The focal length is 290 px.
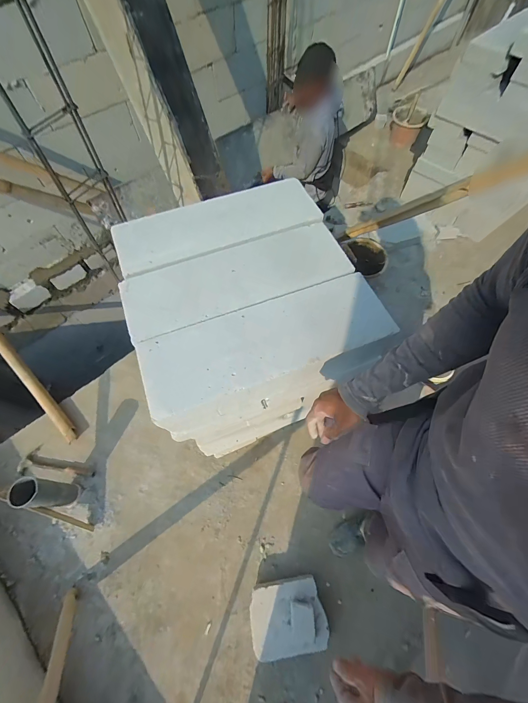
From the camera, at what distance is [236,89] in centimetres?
199.5

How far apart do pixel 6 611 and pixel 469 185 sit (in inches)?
85.88

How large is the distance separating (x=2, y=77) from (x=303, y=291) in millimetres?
1741

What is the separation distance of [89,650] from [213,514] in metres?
0.574

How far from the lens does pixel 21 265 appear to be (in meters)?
1.797

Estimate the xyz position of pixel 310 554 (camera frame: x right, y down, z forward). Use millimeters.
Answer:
(186, 809, 1170)

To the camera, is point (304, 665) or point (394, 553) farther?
point (304, 665)

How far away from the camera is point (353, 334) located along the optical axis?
2.322ft

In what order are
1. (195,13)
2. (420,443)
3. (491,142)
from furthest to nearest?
(491,142), (195,13), (420,443)

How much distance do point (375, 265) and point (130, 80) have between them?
4.169ft

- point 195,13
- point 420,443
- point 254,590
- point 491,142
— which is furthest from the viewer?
point 491,142

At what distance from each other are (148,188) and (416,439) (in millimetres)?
1685

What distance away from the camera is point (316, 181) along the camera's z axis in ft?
6.725

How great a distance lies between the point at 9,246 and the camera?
1705 mm

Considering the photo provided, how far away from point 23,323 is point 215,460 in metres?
1.588

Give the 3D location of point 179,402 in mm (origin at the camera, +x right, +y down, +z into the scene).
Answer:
(-180, 108, 625)

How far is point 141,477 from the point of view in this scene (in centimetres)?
130.3

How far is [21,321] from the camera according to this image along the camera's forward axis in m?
1.889

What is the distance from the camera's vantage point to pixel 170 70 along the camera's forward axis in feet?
3.334

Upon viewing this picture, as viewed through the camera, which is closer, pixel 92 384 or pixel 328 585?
pixel 328 585

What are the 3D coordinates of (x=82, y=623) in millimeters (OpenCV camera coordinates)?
(-650, 977, 1055)

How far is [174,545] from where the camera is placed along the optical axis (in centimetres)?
117.3

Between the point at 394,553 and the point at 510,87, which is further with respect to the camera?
the point at 510,87
